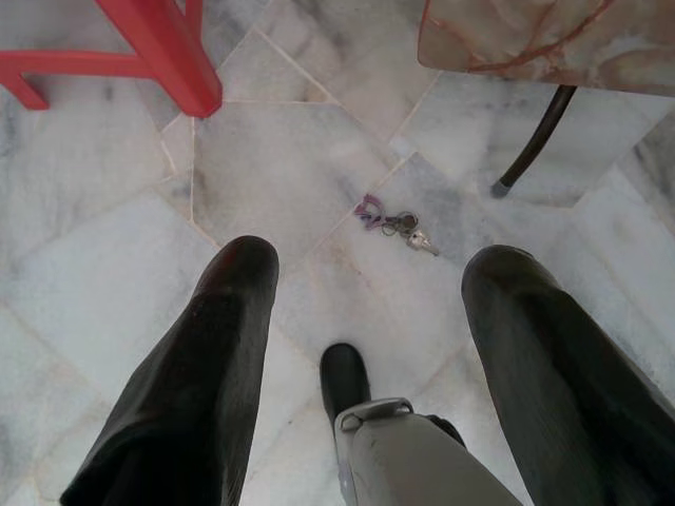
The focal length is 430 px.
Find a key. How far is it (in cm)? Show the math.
Pixel: (418, 241)
Opposite edges: (409, 235), (438, 253)
Size in pixels = √((438 - 409)² + (253 - 235)²) = 34 px
Actual size ≈ 5.4 cm
Distance = focal length · actual size / size in pixels = 430 · 5.4 / 34 = 68.3 cm
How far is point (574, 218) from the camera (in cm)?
70.4
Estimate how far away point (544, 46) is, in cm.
41.9
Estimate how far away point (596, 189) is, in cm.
71.2
